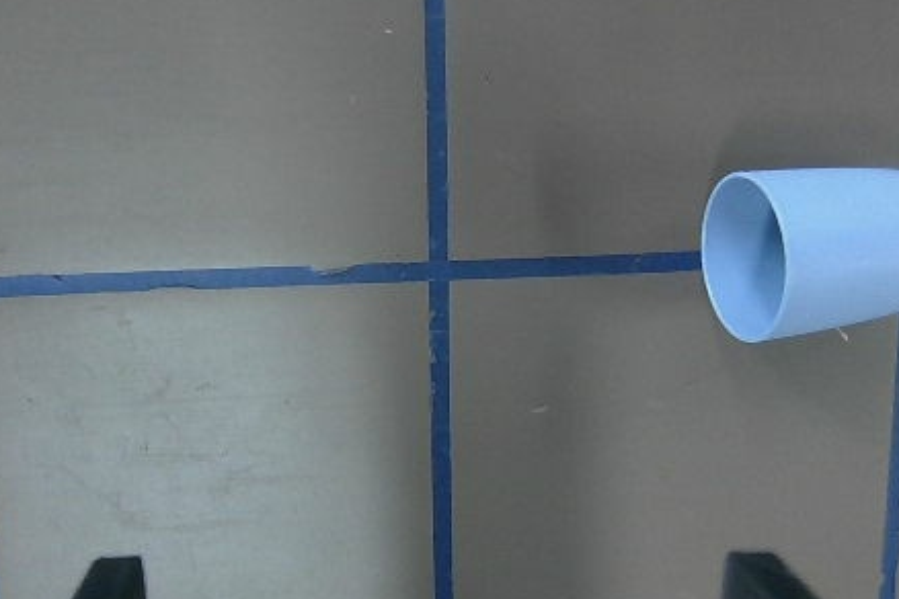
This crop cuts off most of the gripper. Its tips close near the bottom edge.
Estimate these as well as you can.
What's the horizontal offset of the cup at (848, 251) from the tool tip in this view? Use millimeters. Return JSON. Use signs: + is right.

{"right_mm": 189}

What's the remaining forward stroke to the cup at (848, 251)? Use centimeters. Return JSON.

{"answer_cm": 26.4}

